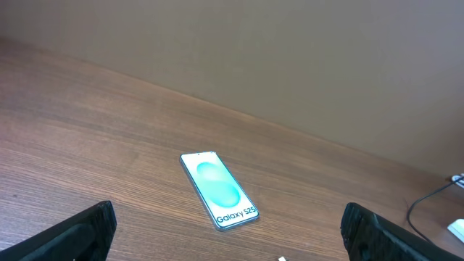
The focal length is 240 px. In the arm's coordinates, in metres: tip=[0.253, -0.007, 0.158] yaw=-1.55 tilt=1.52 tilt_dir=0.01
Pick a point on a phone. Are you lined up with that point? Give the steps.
Phone: at (230, 209)
Where the gripper would land if lowered vertically: below the picture
Gap right in the picture ≈ 0.056 m
Gap up in the picture ≈ 0.166 m
Picture right, in the arm's axes = (cos(yaw), sin(yaw)) = (cos(-1.55), sin(-1.55)) = (0.021, -1.000)
Picture up, in the arm's axes = (-sin(yaw), cos(yaw)) = (1.000, 0.021)
Move = gap right × picture right + gap up × picture up = 0.056 × (0.021, -1.000) + 0.166 × (1.000, 0.021) = (0.167, -0.053) m
Goal = tip + move = (0.253, -0.007) + (0.167, -0.053) = (0.420, -0.060) m
Length of the move = √(0.167² + (-0.053)²) = 0.175 m
Lined up (within 0.02 m)? 0.175 ≥ 0.02, so no
